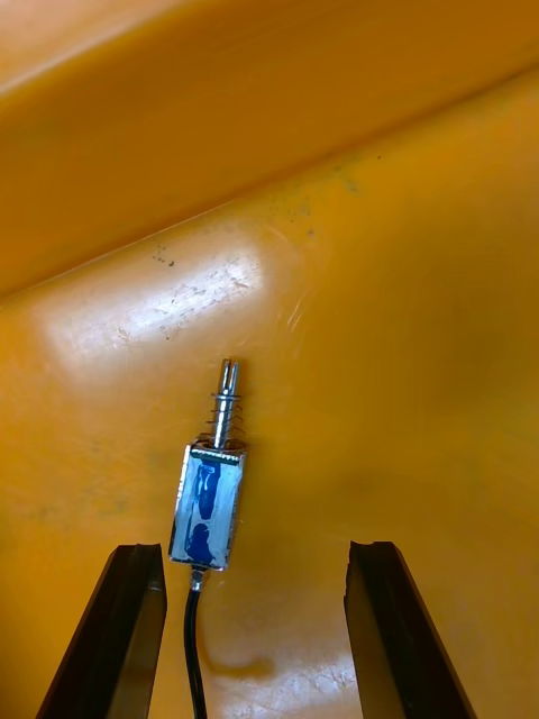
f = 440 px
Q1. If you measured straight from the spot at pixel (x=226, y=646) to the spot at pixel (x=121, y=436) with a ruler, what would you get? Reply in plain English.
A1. It comes to 7.0 cm.

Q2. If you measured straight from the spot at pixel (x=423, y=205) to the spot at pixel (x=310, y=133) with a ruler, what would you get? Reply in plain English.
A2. It comes to 3.6 cm.

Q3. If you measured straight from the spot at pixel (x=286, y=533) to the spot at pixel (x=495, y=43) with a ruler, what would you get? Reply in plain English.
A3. It comes to 12.5 cm.

